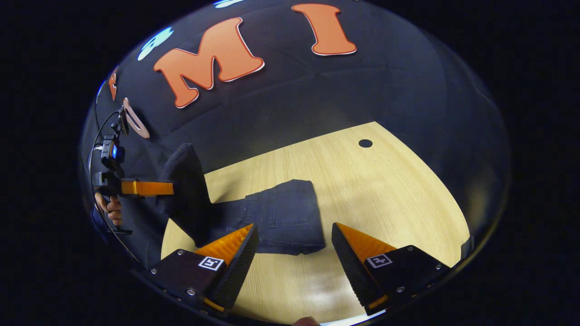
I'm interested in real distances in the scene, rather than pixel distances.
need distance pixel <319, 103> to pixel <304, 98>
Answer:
5.8 cm
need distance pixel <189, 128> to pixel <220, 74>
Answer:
27.4 cm
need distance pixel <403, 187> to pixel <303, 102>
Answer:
42.7 cm
